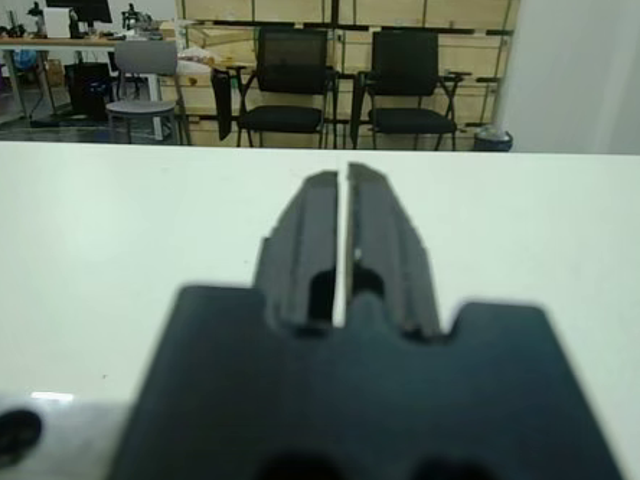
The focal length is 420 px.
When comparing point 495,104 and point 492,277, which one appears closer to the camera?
point 492,277

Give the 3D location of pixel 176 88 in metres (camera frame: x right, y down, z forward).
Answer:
(-0.699, -0.739, 2.057)

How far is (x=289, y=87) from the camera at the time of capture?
2.05m

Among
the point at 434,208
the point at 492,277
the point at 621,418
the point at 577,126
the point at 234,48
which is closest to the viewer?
the point at 621,418

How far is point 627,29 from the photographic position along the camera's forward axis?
169.9 cm

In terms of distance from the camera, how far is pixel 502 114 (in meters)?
2.01

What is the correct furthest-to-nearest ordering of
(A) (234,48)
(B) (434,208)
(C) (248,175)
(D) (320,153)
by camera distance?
1. (A) (234,48)
2. (D) (320,153)
3. (C) (248,175)
4. (B) (434,208)

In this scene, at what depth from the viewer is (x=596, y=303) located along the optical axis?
0.30 metres

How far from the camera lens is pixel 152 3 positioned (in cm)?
336.3

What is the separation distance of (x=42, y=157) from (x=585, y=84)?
2091 mm

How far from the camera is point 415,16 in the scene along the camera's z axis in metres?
2.02

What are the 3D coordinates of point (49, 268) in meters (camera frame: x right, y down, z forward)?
(-0.207, 0.022, 0.334)

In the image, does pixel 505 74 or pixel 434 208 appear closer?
pixel 434 208

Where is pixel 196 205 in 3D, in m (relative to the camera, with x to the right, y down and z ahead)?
(-0.129, -0.036, 0.447)

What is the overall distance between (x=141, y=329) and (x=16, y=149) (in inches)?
19.88

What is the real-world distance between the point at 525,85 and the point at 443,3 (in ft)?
1.83

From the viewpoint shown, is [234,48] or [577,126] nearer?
[577,126]

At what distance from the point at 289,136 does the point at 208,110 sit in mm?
423

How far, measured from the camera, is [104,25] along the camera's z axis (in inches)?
111.86

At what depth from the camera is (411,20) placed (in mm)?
2030

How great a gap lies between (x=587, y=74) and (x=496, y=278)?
197.7 cm

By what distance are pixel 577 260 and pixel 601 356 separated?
0.13 metres

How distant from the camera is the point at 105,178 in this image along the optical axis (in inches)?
20.27
